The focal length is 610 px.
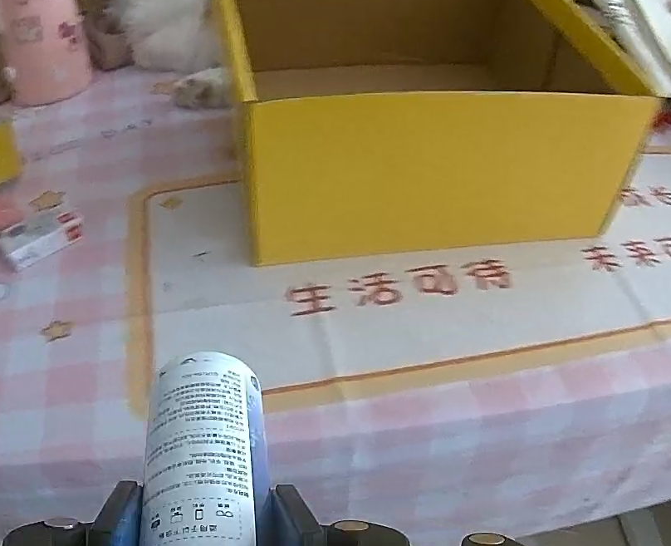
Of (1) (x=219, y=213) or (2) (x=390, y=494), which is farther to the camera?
(1) (x=219, y=213)

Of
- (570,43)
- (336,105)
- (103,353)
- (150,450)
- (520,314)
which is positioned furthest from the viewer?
(570,43)

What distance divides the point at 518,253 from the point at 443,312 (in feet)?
0.258

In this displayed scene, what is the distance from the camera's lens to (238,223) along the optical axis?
39.8 centimetres

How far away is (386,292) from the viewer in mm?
353

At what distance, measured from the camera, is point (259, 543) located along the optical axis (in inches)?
4.33

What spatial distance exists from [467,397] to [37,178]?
0.358 meters

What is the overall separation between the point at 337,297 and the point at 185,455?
22.7 cm

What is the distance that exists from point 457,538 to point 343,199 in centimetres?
22.2

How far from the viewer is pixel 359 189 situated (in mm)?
327

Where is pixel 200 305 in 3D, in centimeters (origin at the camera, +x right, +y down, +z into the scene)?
(-7.4, 1.8, 33.9)

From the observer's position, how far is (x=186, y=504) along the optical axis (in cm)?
11.2

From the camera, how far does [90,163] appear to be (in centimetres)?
46.0

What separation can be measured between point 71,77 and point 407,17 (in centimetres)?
32.6

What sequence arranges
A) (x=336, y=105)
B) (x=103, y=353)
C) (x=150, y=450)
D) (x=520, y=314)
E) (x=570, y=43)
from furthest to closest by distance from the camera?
(x=570, y=43), (x=520, y=314), (x=103, y=353), (x=336, y=105), (x=150, y=450)

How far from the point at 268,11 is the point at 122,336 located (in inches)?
10.90

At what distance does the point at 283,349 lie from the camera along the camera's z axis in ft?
1.041

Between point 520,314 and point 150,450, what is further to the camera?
point 520,314

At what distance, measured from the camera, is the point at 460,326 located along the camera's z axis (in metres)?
0.336

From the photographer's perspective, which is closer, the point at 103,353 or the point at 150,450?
the point at 150,450

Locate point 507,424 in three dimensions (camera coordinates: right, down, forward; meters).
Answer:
(0.088, 0.072, 0.296)

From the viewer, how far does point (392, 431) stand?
0.285 meters

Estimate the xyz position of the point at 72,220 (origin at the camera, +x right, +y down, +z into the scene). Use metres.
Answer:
(-0.167, -0.037, 0.376)
